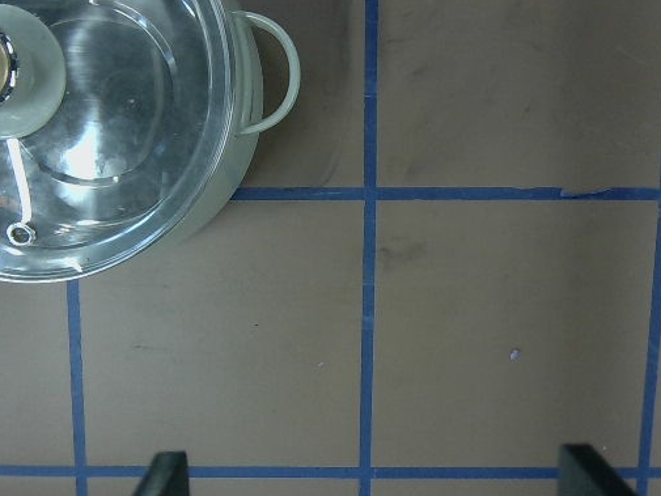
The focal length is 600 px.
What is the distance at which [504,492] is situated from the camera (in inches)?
20.67

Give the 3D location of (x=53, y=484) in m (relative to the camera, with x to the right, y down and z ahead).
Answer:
(-0.240, 0.205, 0.527)

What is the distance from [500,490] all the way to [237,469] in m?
0.23

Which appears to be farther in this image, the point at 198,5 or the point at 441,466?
the point at 441,466

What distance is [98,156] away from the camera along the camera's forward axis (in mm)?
383

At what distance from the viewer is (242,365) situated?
50.9 centimetres

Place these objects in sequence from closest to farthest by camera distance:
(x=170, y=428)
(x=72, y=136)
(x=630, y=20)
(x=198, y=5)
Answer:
(x=198, y=5) → (x=72, y=136) → (x=630, y=20) → (x=170, y=428)

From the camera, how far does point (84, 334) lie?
0.51 meters

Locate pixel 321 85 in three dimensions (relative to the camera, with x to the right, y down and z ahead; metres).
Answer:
(-0.007, -0.128, 0.474)

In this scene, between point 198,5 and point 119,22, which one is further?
point 119,22

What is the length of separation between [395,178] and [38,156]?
0.850ft

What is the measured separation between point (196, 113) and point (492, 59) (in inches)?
9.55

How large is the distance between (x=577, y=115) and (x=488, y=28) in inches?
3.89

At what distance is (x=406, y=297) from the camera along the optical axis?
0.50 metres

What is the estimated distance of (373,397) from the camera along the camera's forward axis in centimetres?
51.3

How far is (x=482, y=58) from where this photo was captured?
1.543 feet

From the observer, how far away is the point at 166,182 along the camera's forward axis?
0.37 metres

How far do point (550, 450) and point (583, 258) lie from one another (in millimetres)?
167

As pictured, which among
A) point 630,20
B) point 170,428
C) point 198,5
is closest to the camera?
point 198,5

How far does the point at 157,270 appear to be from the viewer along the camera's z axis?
49.7cm

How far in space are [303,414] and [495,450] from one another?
0.17 meters

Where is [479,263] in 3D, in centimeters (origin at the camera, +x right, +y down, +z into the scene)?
(12.2, 1.3, 49.5)

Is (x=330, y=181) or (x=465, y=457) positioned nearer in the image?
(x=330, y=181)
